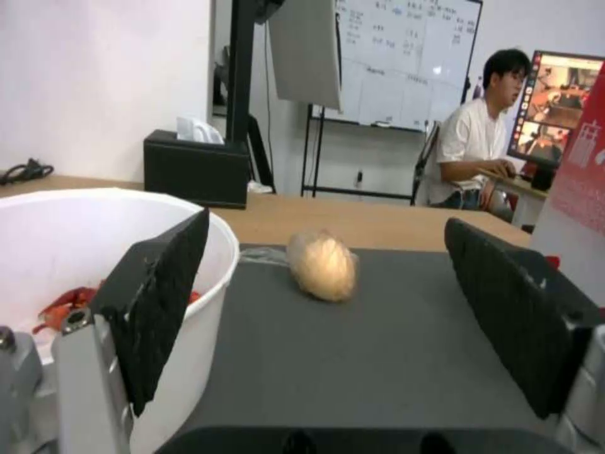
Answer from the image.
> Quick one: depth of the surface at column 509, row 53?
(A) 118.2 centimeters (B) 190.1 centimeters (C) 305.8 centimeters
B
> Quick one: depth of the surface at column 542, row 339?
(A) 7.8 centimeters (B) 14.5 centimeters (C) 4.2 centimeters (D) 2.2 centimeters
A
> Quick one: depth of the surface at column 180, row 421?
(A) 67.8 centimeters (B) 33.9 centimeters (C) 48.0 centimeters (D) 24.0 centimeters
D
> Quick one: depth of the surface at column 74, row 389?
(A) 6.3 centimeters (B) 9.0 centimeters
A
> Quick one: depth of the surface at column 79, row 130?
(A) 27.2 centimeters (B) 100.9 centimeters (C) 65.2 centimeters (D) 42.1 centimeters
C
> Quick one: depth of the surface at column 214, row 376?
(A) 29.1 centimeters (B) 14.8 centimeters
A
